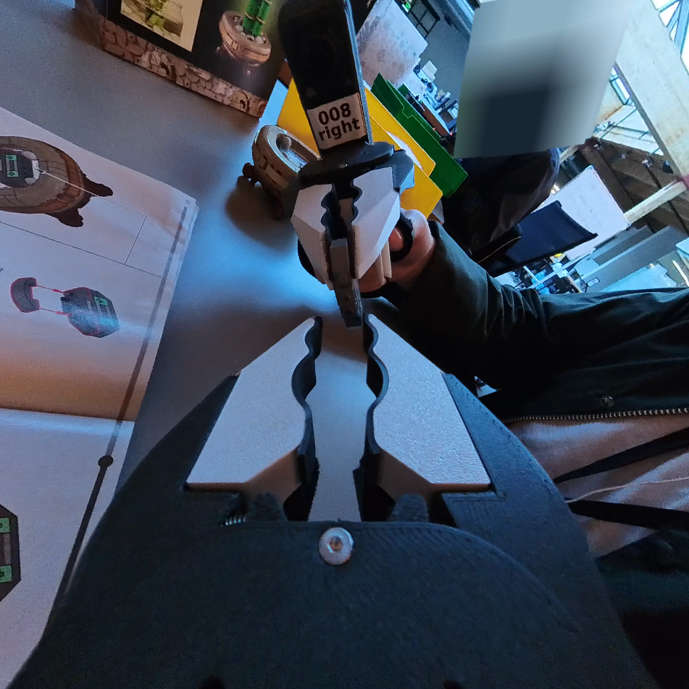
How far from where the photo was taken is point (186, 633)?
4.1cm

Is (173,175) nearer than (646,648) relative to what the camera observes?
No

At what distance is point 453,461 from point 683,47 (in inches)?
299.06

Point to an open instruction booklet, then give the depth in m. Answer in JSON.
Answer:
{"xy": [74, 298], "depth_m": 0.143}

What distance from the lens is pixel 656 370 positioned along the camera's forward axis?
280 millimetres

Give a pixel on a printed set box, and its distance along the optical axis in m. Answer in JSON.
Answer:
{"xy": [179, 45], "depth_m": 0.304}

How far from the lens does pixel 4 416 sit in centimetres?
11.5

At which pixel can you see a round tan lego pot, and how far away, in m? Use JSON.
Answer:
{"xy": [276, 164], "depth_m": 0.275}

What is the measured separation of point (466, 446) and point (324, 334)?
0.670 feet

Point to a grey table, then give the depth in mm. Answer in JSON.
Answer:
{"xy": [231, 268], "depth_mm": 236}

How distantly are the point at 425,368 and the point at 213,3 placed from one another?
0.435 m

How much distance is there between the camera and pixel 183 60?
317mm

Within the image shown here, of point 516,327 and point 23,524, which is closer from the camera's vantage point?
point 23,524

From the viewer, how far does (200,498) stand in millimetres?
61

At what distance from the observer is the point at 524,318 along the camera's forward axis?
0.347 metres

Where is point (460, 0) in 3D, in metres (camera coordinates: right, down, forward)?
(1.757, -5.217, 4.389)

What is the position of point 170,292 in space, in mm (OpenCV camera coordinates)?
(-111, -33, 184)

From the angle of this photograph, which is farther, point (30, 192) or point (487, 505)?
point (30, 192)

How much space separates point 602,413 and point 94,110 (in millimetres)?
530

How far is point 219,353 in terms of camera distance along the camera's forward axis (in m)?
0.190

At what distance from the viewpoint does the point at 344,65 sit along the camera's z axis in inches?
7.39
